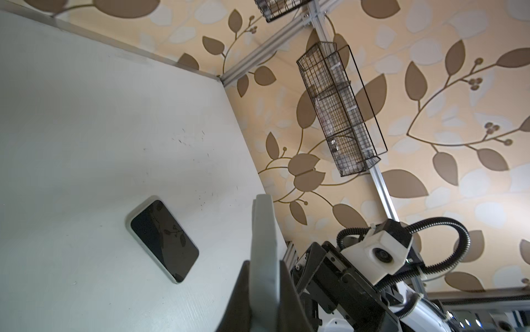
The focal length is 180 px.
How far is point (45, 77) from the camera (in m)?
0.288
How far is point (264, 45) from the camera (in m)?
0.699
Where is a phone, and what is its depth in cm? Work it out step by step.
Pixel: (163, 240)
Opposite edges: (140, 209), (188, 272)
Size in the image = √((188 - 140)² + (272 - 209)²) = 79 px
Actual size ≈ 14.8 cm
Distance from the camera = focal length · actual size / size in the image = 180 · 14.8 / 79 = 33.7 cm
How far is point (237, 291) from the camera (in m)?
0.072
